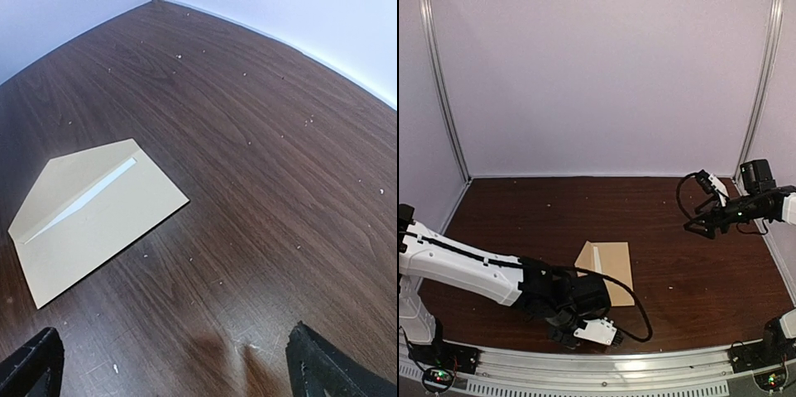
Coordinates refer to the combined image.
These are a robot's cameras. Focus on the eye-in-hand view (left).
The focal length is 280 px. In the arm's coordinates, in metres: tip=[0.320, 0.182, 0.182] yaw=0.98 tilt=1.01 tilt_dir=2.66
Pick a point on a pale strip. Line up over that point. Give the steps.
Pale strip: pixel (97, 192)
Spot straight below the gripper: (208, 355)
Gap right in the image ≈ -0.129 m
Gap up in the image ≈ 0.196 m
Image right, in the arm's axes = (cos(yaw), sin(yaw)) = (cos(0.98), sin(0.98)) = (0.557, 0.830)
Image up, in the arm's axes = (-sin(yaw), cos(yaw)) = (-0.830, 0.557)
Move = gap right × image right + gap up × image up = -0.129 × (0.557, 0.830) + 0.196 × (-0.830, 0.557) = (-0.235, 0.002) m
Goal = tip + move = (0.320, 0.182) + (-0.235, 0.002) = (0.085, 0.184) m
Distance to move = √((-0.235)² + 0.002²) = 0.235 m
Already lined up (within 0.02 m)? 0.235 ≥ 0.02, so no
